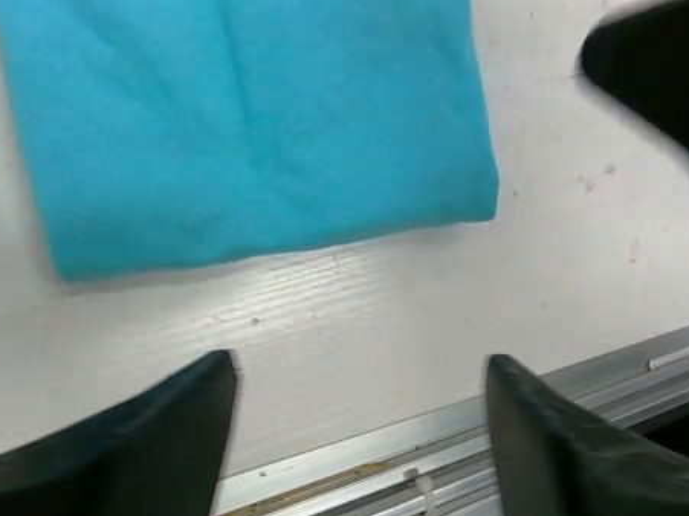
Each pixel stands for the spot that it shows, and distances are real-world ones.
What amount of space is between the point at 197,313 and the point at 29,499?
191 millimetres

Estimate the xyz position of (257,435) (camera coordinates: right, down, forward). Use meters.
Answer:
(-0.039, 0.081, 0.270)

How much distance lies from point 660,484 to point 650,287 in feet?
1.033

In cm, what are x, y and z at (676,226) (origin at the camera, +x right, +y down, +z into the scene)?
(19.6, -1.9, 34.3)

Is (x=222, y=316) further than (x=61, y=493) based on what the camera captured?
Yes

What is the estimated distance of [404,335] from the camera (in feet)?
0.947

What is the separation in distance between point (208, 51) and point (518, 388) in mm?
173

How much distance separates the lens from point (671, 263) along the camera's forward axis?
0.347 metres

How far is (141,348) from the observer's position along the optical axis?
246 millimetres

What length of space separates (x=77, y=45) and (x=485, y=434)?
10.34 inches

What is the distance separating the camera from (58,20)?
204 mm

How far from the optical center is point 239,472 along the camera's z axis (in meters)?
0.271

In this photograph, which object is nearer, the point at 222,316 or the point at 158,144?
the point at 158,144

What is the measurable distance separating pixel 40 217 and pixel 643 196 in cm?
29.8

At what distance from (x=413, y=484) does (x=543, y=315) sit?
0.115m

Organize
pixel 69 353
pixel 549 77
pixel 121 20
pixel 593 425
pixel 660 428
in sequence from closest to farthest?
pixel 593 425 < pixel 121 20 < pixel 69 353 < pixel 549 77 < pixel 660 428

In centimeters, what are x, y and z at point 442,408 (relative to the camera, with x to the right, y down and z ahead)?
(5.1, 7.8, 30.5)

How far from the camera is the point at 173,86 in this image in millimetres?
222

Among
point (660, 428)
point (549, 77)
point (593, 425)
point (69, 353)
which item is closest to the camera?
point (593, 425)

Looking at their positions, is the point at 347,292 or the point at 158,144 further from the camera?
the point at 347,292

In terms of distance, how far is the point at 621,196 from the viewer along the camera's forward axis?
0.324 m

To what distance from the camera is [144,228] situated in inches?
8.64

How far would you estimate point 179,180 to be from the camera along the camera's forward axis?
0.225 meters
